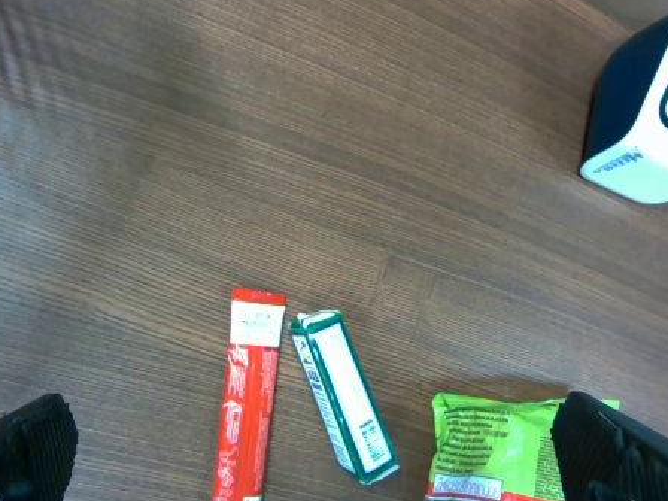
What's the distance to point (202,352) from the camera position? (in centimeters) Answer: 28.2 cm
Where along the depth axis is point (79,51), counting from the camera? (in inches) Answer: 11.2 in
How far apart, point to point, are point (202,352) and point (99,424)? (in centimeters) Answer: 6.6 cm
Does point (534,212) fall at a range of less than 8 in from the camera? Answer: no
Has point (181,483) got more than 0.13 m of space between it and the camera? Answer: yes
